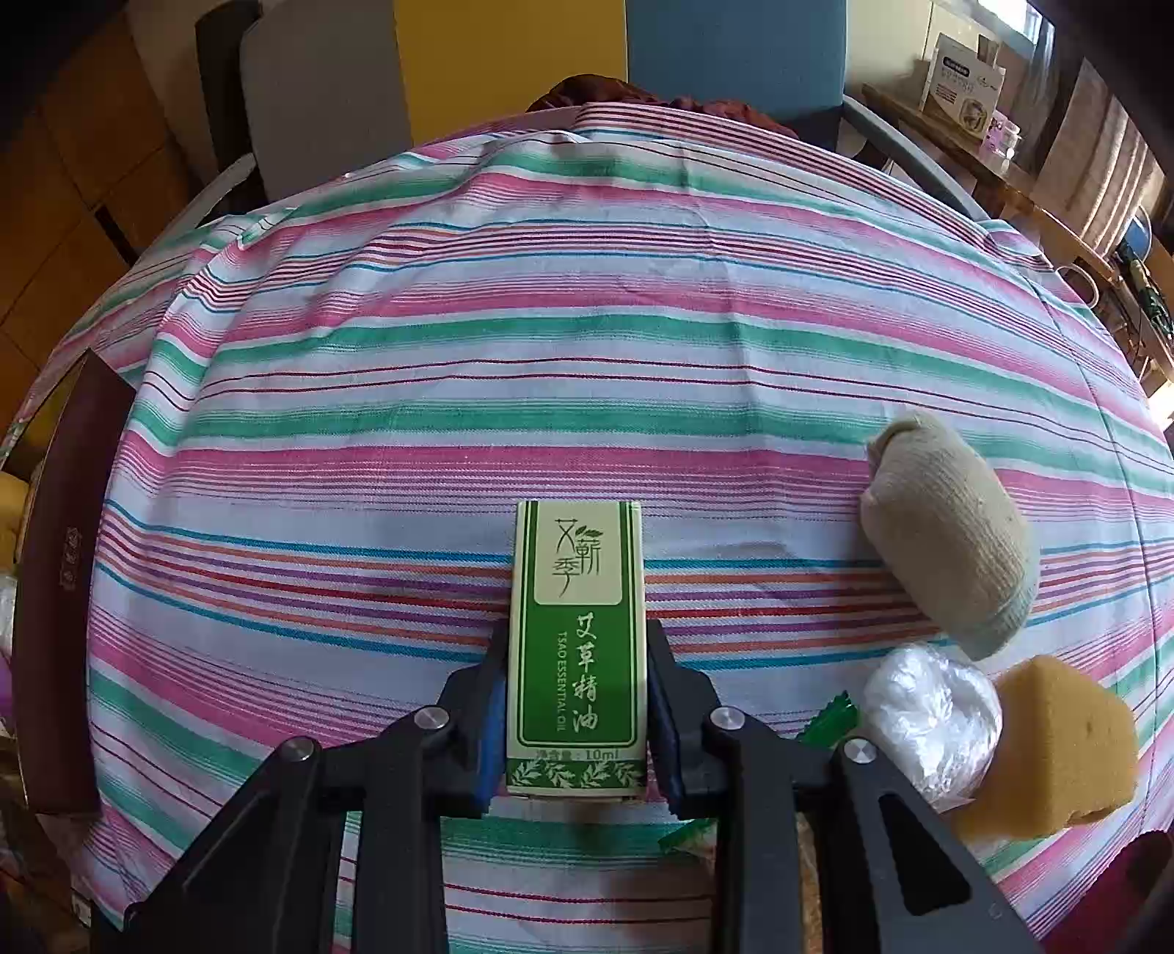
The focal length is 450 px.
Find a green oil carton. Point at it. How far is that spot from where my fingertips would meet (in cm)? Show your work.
Where the fingertips would meet: pixel (581, 636), depth ≈ 12.9 cm
Green oil carton: pixel (578, 646), depth ≈ 9.5 cm
Ahead = object depth − fingertip depth = 9.5 − 12.9 = -3.4 cm
Right of the fingertips ≈ -0.1 cm
Down from the fingertips ≈ -0.7 cm
Total distance = √(ahead² + right² + down²) = √((-3.4)² + (-0.1)² + (-0.7)²) = 3.5 cm
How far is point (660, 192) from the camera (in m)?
0.210
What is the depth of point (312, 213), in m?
0.218
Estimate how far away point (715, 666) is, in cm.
11.8
